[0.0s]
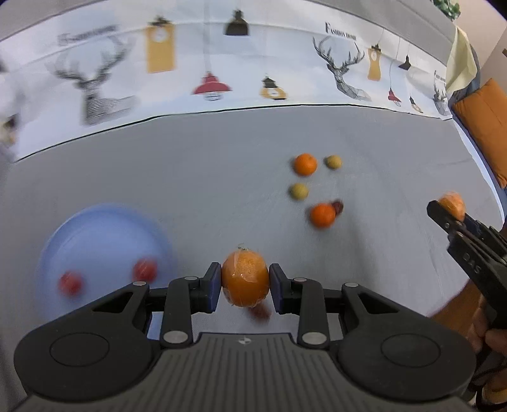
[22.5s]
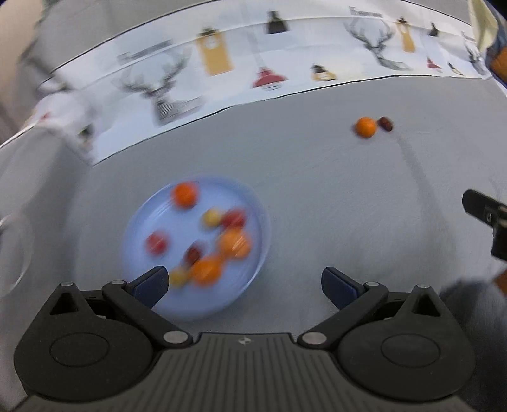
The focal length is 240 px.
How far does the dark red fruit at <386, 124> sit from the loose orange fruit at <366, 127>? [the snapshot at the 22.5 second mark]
approx 2.1 in
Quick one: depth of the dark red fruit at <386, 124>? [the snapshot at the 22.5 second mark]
Its depth is about 14.1 in.
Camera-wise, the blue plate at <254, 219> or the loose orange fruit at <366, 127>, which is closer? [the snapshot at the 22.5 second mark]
Should be the blue plate.
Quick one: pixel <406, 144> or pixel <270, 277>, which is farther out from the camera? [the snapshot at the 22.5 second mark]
Farther: pixel <406, 144>
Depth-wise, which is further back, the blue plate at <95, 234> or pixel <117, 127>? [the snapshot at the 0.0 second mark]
It would be pixel <117, 127>.
